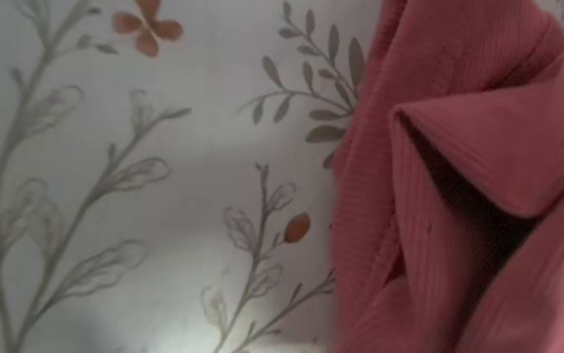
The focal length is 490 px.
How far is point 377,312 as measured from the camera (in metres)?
0.110

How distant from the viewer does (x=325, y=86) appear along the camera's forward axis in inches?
4.93

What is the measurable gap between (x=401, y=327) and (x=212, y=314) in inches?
1.76

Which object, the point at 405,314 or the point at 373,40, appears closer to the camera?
the point at 405,314

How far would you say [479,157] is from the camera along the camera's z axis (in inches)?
3.84

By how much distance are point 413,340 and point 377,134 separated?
46mm

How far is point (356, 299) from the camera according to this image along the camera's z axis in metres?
0.124

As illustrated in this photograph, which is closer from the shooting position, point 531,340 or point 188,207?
point 531,340

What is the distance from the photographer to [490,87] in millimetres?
124

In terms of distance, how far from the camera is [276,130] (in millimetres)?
123

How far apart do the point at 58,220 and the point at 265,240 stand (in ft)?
0.140

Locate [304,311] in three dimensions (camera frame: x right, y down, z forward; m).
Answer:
(0.007, 0.033, 0.132)

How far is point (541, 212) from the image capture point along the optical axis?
95mm

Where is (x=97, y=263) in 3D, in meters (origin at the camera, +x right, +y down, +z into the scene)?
(-0.036, 0.016, 0.114)

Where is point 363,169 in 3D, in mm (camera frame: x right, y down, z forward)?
(21, -2, 121)

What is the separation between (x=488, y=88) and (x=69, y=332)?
0.361 ft

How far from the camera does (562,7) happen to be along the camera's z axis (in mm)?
150

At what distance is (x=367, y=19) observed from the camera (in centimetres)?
12.6

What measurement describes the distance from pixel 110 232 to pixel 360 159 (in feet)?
0.184

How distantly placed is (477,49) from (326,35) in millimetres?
39
